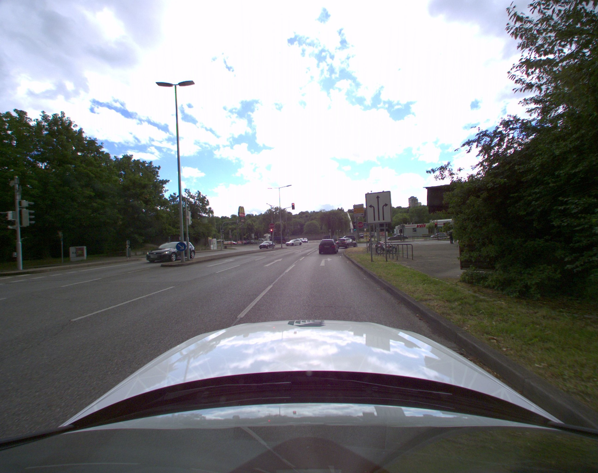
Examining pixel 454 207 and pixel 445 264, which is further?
pixel 445 264

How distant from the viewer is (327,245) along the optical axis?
21609 mm

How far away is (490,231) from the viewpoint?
549cm

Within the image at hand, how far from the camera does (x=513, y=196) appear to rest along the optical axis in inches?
207

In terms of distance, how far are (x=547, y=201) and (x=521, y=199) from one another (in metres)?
0.49

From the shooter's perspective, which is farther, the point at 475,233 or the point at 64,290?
the point at 64,290

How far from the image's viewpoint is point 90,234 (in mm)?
28974

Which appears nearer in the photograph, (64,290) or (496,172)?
(496,172)

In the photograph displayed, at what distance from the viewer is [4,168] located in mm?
20043

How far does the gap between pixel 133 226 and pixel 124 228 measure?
57.9 inches

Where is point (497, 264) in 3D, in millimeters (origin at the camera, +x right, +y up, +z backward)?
(4588, -689, -5279)

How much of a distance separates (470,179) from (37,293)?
12669 mm

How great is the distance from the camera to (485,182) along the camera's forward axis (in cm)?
557

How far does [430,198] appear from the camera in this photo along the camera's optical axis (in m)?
7.55

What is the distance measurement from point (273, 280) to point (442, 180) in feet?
20.0

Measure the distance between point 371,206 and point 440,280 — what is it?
238 inches

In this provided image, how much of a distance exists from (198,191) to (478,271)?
41.7 metres

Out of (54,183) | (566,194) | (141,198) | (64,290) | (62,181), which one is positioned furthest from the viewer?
(141,198)

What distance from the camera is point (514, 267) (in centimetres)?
509

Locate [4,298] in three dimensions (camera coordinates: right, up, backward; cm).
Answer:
(-860, -179, -646)

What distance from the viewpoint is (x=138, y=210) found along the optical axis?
2634 cm

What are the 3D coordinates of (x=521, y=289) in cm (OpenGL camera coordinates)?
(464, -115, -476)

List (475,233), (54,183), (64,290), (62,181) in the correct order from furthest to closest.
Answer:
1. (62,181)
2. (54,183)
3. (64,290)
4. (475,233)
